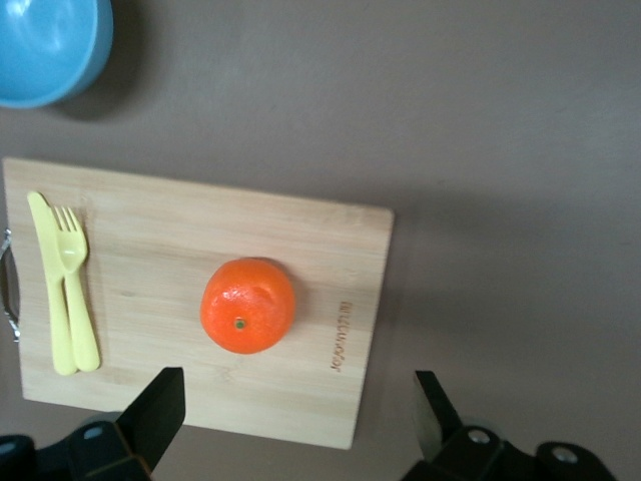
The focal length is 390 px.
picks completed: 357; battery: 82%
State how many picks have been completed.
357 picks
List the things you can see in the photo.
A wooden board, an orange fruit, a yellow knife and fork, part of a blue bowl, and black gripper jaws are in view.
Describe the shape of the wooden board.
Rectangular
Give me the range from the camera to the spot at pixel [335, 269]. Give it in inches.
13.1
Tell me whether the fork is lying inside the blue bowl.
No, it isn't
